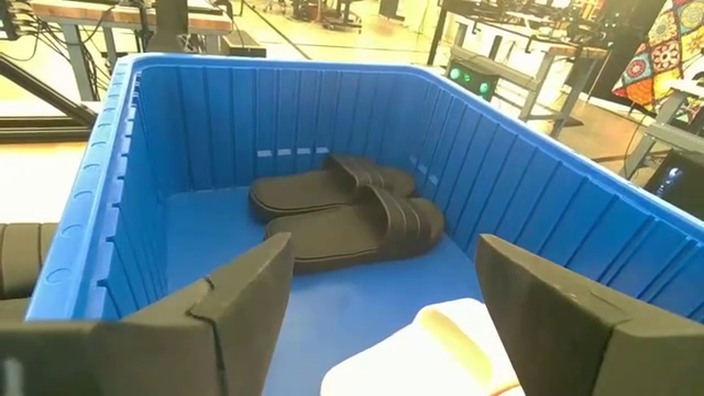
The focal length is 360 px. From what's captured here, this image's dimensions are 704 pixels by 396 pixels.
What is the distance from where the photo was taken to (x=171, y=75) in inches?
17.57

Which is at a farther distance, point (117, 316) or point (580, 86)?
point (580, 86)

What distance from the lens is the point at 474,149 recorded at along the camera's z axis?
1.553 feet

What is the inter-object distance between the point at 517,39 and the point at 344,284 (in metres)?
3.64

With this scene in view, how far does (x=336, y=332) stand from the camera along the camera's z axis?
1.231 feet

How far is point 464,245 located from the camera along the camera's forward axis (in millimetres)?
506

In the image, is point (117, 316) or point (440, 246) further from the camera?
point (440, 246)

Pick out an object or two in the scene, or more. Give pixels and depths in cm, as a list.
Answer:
- pale slide [441,352]: 34.1 cm

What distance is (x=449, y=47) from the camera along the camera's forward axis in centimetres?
398.9

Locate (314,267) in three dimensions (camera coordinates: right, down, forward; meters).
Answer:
(-0.045, 0.086, 0.431)

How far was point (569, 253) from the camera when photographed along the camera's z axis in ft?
1.21

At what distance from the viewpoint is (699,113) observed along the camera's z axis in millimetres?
2452

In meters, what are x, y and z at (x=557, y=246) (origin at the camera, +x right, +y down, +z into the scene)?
(0.221, 0.054, 0.379)

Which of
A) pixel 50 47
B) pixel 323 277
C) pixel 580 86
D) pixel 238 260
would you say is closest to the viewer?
pixel 238 260

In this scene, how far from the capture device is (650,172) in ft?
9.04

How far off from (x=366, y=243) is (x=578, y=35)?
3945mm

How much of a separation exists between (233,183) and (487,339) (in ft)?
1.36

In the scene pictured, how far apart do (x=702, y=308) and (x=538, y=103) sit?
12.390 feet
